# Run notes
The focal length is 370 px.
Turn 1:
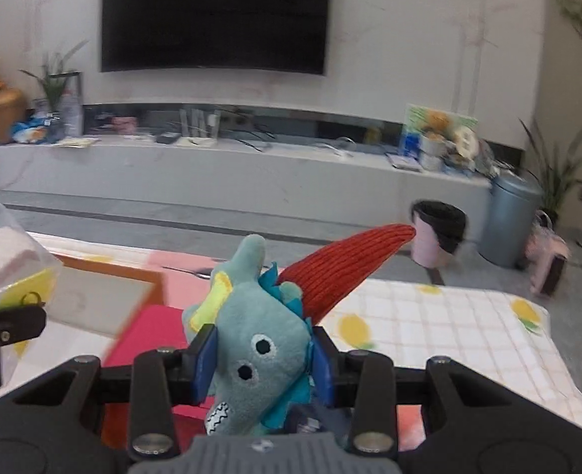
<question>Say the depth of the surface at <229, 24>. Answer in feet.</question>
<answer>5.0</answer>
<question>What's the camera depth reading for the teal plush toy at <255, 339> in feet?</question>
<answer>0.4</answer>
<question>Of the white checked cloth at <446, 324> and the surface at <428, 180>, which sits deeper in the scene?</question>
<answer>surface at <428, 180></answer>
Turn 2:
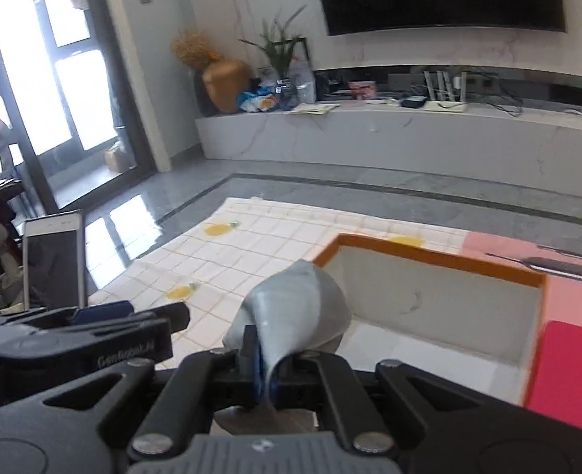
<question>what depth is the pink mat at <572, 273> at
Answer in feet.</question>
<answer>1.3</answer>
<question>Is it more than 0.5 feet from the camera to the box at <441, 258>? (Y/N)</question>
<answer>Y</answer>
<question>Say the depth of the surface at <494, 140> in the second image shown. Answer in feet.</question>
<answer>4.5</answer>
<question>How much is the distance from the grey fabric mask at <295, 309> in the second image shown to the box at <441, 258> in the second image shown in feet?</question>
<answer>0.8</answer>
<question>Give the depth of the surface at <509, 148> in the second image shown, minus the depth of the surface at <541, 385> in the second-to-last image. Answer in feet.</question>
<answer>3.1</answer>
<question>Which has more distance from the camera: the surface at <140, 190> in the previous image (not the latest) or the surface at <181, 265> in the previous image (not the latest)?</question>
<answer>surface at <140, 190> in the previous image (not the latest)</answer>
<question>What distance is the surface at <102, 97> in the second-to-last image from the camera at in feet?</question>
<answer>5.9</answer>
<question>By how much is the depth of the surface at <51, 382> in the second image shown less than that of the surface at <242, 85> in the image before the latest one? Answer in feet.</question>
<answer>5.3</answer>
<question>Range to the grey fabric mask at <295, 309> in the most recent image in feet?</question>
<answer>0.4</answer>
